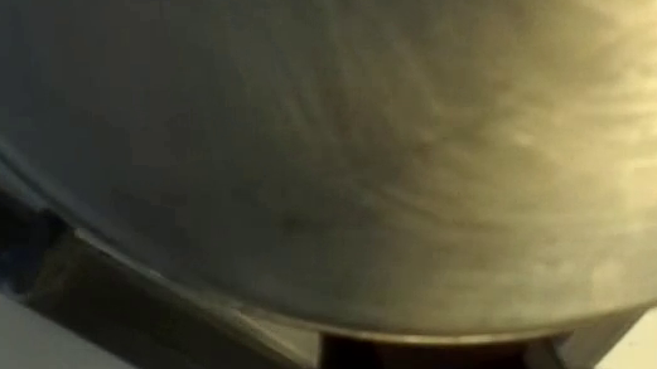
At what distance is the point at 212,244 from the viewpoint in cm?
11.2

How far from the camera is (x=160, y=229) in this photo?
110mm

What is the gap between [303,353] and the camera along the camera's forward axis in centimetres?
23.7

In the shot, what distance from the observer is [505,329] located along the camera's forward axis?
0.395 feet

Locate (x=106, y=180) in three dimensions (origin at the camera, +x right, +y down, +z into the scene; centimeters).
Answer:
(-2.6, 0.0, 10.8)

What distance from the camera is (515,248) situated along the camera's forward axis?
0.117 meters

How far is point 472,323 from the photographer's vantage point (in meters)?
0.119

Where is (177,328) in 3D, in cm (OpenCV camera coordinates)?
(-3.8, 3.6, 22.6)

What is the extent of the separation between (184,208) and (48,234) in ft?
0.285

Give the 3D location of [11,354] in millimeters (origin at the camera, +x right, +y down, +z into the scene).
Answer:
(-78, 42, 221)

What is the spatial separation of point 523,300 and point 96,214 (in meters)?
0.055

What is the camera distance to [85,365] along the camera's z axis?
0.224 meters

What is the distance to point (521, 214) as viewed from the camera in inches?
4.57

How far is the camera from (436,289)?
11.8 cm
